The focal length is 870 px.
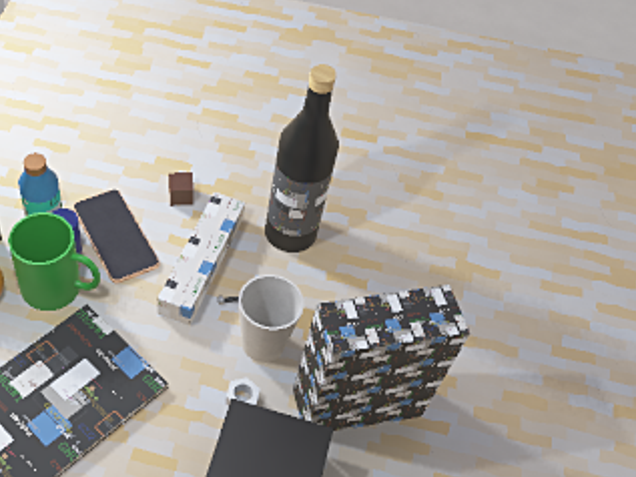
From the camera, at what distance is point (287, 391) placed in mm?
1118

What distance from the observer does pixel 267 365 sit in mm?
1136

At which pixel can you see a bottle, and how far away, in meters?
[39, 187], 1.127 meters

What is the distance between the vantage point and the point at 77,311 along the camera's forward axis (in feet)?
3.694

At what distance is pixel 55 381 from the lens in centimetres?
105.9

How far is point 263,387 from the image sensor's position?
111.6 cm

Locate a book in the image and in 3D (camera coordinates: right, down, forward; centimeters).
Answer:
(53, 403), at (-33.0, 20.6, 104.0)

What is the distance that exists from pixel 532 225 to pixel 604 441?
0.343 metres

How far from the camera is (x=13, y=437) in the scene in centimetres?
100.5

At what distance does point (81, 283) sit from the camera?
3.717 feet

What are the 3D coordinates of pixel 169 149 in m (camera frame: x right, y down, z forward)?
(-0.231, -0.138, 1.340)

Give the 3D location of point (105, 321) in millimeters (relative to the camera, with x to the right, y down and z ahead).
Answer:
(-282, 110, 1124)

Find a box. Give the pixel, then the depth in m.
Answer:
(267, 465), 0.967 m

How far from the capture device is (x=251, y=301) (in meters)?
1.118
